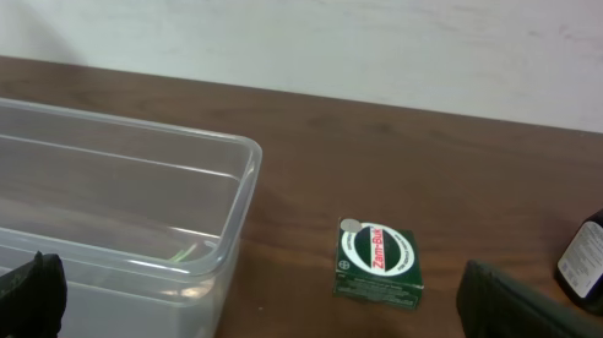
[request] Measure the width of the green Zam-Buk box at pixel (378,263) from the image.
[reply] That'd be about 6.0 centimeters.
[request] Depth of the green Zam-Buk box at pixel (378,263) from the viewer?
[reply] Looks like 29.5 centimeters.
